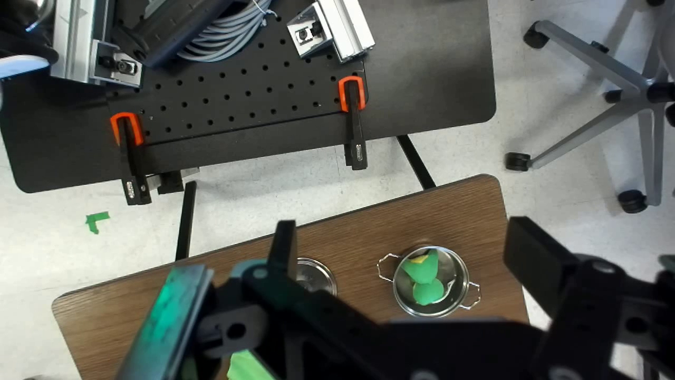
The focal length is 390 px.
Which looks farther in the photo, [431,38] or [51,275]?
[51,275]

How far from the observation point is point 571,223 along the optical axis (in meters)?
1.23

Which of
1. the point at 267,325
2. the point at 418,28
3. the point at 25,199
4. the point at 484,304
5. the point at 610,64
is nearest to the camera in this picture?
the point at 267,325

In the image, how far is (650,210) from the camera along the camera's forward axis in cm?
122.4

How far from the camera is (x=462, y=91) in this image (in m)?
0.48

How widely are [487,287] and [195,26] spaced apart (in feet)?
1.55

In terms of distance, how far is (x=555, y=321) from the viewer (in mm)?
88

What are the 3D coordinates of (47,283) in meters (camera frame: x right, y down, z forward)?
(-0.923, 0.291, 1.230)

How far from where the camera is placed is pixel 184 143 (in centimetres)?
46.8

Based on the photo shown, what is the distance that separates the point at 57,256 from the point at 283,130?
3.726ft

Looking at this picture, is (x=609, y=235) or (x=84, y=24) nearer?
(x=84, y=24)

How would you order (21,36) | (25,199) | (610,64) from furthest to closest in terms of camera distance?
(25,199) > (610,64) > (21,36)

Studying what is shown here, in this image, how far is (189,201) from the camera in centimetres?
103.4

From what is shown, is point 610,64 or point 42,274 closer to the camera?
point 610,64

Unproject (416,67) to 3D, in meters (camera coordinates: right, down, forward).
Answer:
(0.095, -0.151, 0.472)

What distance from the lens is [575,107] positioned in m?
1.17

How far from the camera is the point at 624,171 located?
3.947ft

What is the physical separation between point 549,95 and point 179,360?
131.0 cm

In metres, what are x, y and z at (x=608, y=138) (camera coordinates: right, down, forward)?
(0.827, -0.164, 1.185)

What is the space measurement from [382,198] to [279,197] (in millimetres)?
315

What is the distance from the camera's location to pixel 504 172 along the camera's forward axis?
1199 millimetres

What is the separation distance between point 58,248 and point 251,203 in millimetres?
626

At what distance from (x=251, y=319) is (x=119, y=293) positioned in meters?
0.51
